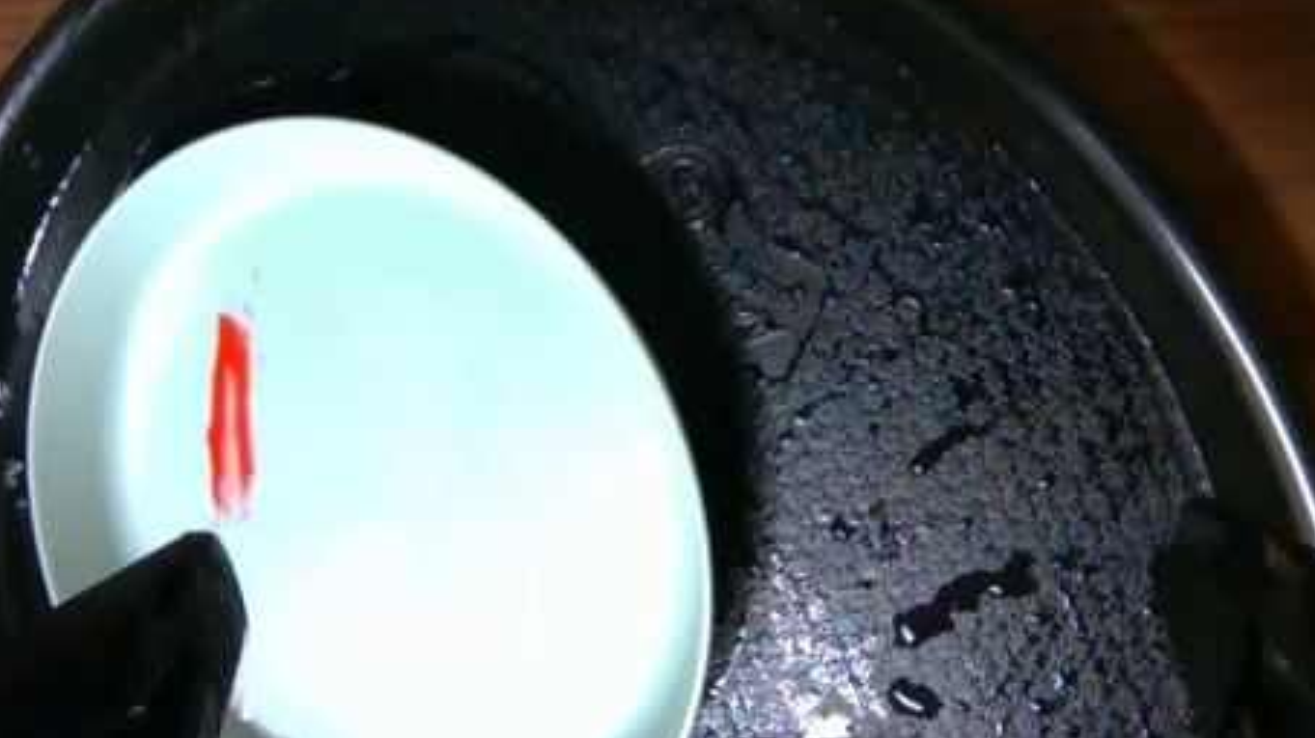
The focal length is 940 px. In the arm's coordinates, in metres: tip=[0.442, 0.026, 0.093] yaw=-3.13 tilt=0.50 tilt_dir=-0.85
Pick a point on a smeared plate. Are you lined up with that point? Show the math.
Smeared plate: at (461, 525)
Spot straight below the gripper: (841, 398)
Offset right in the picture ≈ -0.087 m
Offset up in the picture ≈ -0.036 m
Picture right, in the arm's axes = (cos(yaw), sin(yaw)) = (cos(-3.13), sin(-3.13)) = (-1.000, -0.012)
Picture up, in the arm's axes = (-sin(yaw), cos(yaw)) = (0.012, -1.000)
Move = offset right * picture right + offset up * picture up = -0.087 * (-1.000, -0.012) + (-0.036) * (0.012, -1.000) = (0.087, 0.037) m
Target = tip + move = (0.442, 0.026) + (0.087, 0.037) = (0.529, 0.063) m
Distance to move = sqrt(0.087^2 + 0.037^2) = 0.095 m
Lined up (within 0.02 m)? 0.095 >= 0.02, so no
